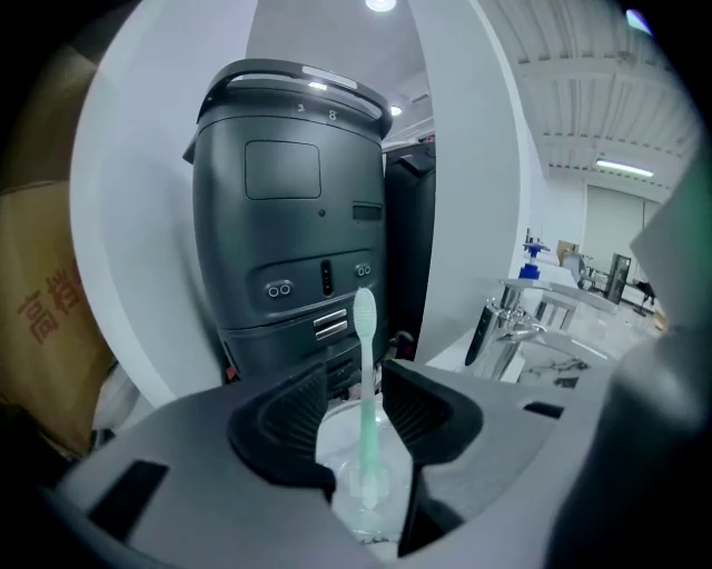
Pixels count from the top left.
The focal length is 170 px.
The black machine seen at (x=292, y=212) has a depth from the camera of 31.9 cm.
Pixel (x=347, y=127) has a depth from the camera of 32.6 cm.
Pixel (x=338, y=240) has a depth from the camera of 40.0 cm.
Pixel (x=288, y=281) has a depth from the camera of 35.3 cm.
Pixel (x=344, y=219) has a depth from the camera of 39.5 cm.
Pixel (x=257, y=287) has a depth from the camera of 31.8 cm.
